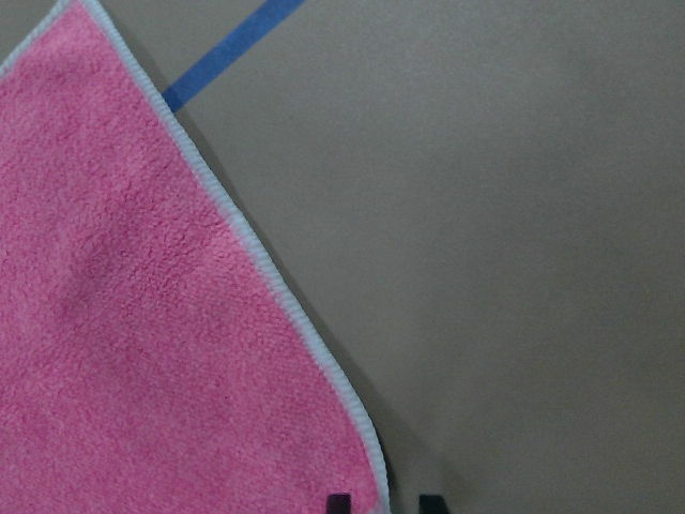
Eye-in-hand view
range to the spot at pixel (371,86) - 0.169 meters
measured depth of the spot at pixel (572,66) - 0.150 meters
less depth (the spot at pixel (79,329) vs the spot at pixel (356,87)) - The spot at pixel (356,87)
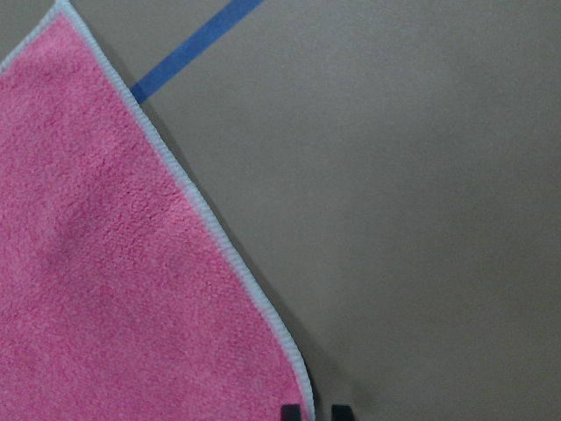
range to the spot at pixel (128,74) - 0.199 meters
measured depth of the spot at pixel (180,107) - 0.189 meters
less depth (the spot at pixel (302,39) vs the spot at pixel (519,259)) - The spot at pixel (519,259)
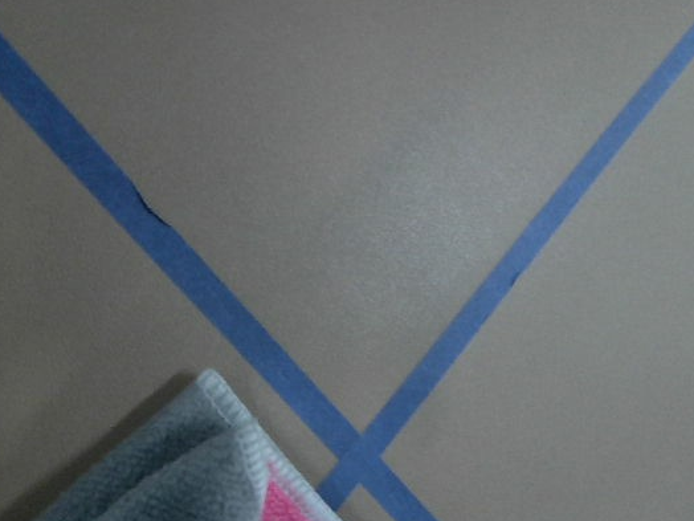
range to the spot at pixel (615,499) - 0.238 meters
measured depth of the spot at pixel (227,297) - 0.173 meters
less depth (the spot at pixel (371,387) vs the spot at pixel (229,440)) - The spot at pixel (229,440)
